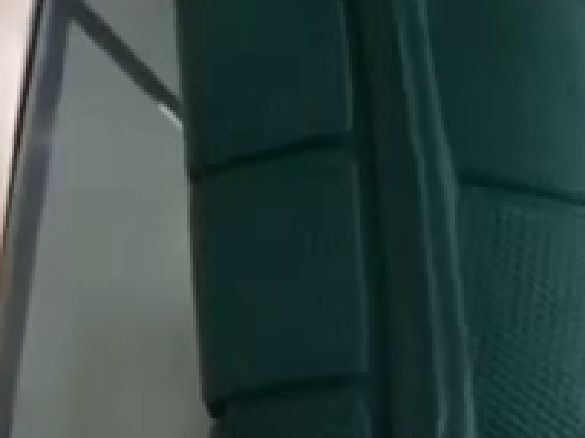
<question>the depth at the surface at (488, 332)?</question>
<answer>0.090 m</answer>
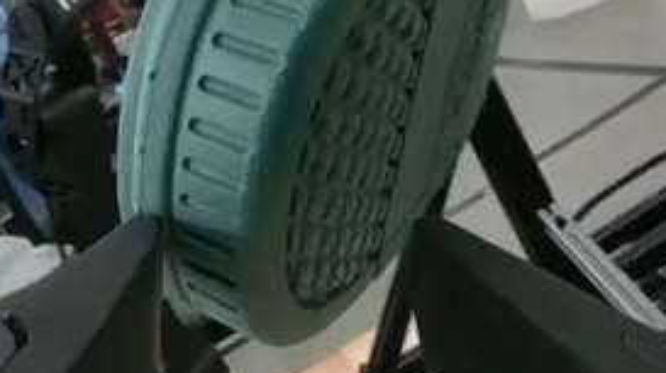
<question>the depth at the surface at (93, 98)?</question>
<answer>0.584 m</answer>
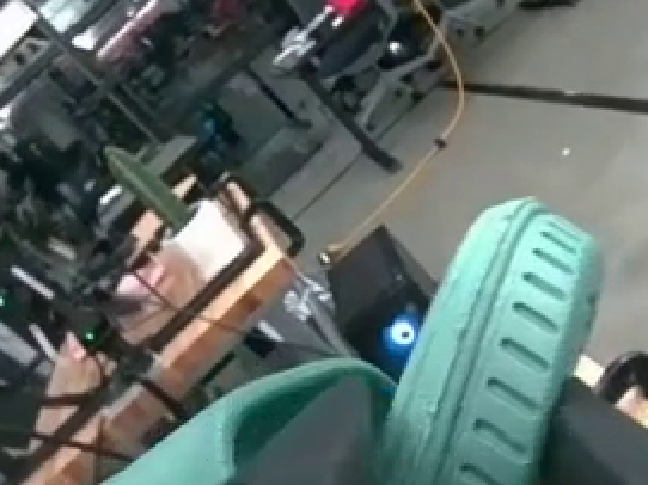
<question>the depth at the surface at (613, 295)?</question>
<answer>2.138 m</answer>
